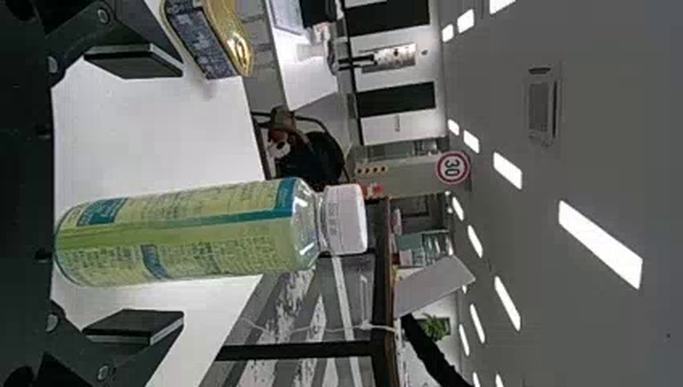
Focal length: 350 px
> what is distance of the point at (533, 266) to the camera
442 cm
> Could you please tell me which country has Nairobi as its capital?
Kenya
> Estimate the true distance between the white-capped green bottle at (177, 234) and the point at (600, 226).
358 cm
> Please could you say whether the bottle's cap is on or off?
It is on
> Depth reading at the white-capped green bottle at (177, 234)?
19 cm
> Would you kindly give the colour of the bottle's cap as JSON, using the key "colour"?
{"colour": "white"}
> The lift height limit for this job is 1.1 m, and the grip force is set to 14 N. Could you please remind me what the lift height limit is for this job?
The lift height limit for this job is 1.1 m.
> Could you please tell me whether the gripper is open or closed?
Open
